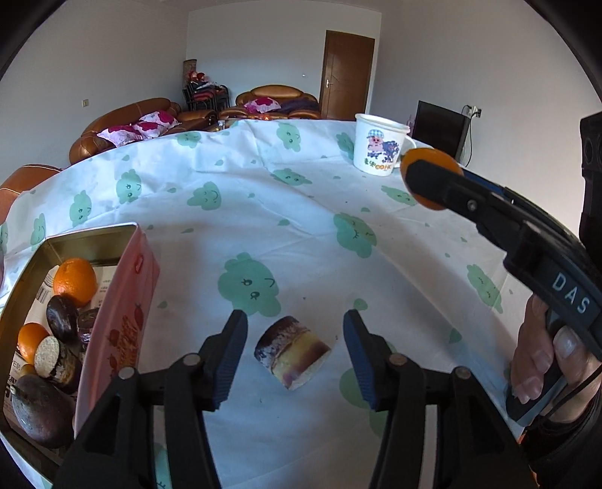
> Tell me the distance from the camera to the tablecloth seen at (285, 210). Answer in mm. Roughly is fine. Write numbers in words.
two hundred fifty millimetres
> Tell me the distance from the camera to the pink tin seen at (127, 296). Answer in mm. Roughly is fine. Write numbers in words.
one hundred twenty millimetres
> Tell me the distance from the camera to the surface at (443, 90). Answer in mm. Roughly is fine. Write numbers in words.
one thousand three hundred ninety-two millimetres
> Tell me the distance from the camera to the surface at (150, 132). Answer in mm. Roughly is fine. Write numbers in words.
one thousand eight hundred eighty-three millimetres
